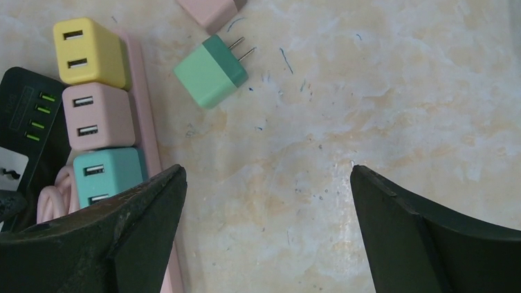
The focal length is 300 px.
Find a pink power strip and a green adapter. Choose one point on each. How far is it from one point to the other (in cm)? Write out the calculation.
Pink power strip: pixel (138, 92), depth ≈ 22.9 cm
Green adapter: pixel (212, 74), depth ≈ 22.8 cm
Gap across the image ≈ 5.8 cm
Depth gap = 22.9 − 22.8 = 0.1 cm
Straight-line distance = √(gap across the image² + depth gap²) = √(5.8² + 0.1²) = 5.8 cm
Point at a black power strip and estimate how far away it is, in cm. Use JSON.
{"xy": [26, 137], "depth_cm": 22.1}
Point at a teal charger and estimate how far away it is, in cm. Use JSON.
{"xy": [110, 171], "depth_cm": 17.8}
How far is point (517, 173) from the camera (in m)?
0.254
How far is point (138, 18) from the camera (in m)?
0.256
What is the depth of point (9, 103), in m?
0.222
